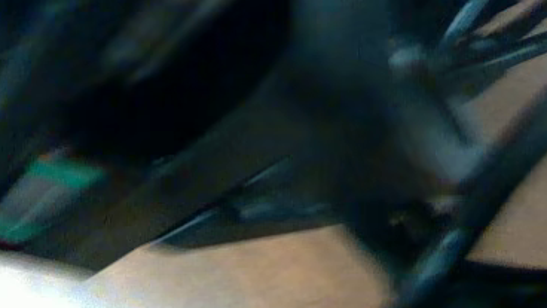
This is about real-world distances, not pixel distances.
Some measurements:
range point (355, 305) to point (110, 289): 19.3cm.
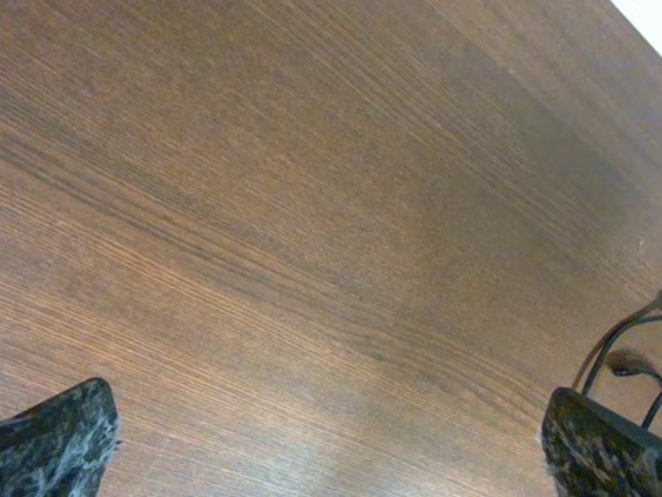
range point (10, 80) to point (134, 438): 22.4cm.
